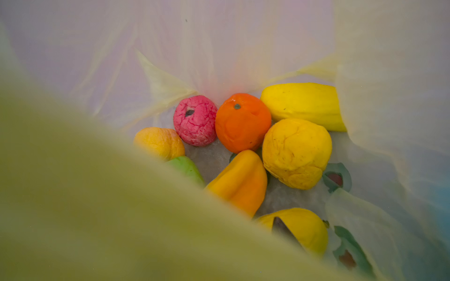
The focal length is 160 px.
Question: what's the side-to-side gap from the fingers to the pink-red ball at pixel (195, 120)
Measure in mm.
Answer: Probably 39 millimetres to the left.

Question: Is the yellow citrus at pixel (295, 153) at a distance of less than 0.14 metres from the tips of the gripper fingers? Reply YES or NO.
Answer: YES

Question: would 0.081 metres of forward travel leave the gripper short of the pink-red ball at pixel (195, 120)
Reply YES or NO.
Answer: YES

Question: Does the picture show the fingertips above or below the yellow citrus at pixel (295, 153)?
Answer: In the picture, the fingertips are below the yellow citrus at pixel (295, 153).

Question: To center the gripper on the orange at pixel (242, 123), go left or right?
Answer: Right, I think.

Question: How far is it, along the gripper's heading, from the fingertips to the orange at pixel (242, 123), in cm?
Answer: It's 11.5 centimetres.

